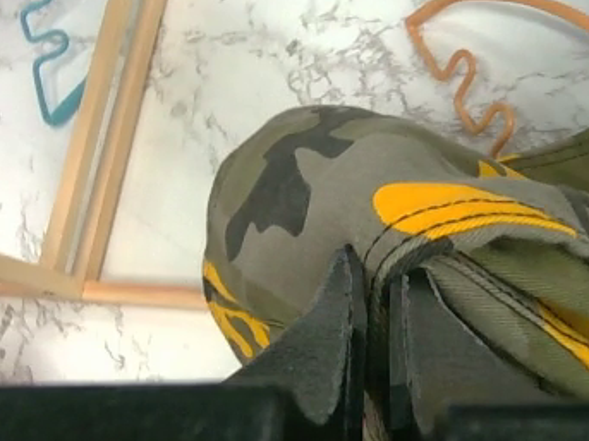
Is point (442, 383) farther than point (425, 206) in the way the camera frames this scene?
No

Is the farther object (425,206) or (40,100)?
(40,100)

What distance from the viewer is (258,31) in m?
0.501

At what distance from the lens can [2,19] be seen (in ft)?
2.022

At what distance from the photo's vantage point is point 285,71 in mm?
481

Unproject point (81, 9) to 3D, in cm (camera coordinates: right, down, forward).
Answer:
(-17.6, -17.8, 58.2)

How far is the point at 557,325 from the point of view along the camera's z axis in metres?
0.140

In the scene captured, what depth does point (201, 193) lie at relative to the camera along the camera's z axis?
1.563 feet

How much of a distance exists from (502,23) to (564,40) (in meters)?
0.043

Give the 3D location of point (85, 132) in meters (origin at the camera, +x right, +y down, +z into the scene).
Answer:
(-0.139, -0.060, 0.473)

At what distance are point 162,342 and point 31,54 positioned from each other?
0.289 m

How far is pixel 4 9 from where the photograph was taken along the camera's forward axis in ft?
2.033

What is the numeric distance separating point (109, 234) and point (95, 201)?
0.99 inches

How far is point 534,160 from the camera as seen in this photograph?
13.15 inches

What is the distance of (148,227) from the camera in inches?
19.15

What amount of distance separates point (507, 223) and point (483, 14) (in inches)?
13.51

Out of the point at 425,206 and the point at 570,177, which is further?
the point at 570,177

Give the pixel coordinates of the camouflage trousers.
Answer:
(347, 155)
